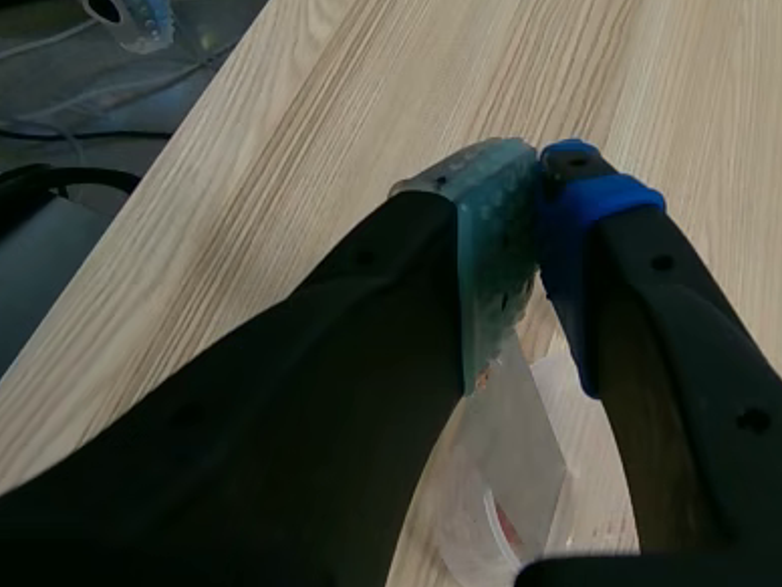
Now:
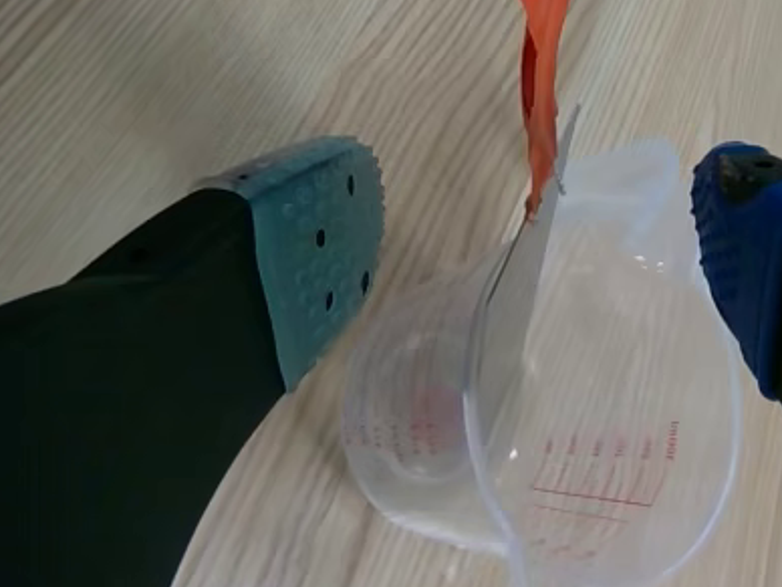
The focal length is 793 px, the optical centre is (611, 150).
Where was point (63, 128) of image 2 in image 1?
hidden
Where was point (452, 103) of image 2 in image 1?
hidden
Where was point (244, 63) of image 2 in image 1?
hidden
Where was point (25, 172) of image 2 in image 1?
hidden
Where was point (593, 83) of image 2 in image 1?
hidden
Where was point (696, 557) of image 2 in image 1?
out of view
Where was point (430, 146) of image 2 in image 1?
hidden
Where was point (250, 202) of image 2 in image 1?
on the gripper
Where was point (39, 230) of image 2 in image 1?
hidden
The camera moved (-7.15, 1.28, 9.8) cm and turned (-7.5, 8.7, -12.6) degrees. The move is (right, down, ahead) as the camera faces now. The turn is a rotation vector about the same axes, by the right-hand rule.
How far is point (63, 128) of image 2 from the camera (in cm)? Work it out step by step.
In image 1: hidden, so can't triangulate
Depth ≈ 20.5 cm
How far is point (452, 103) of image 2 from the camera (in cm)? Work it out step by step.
In image 1: hidden, so can't triangulate
Depth ≈ 28.8 cm
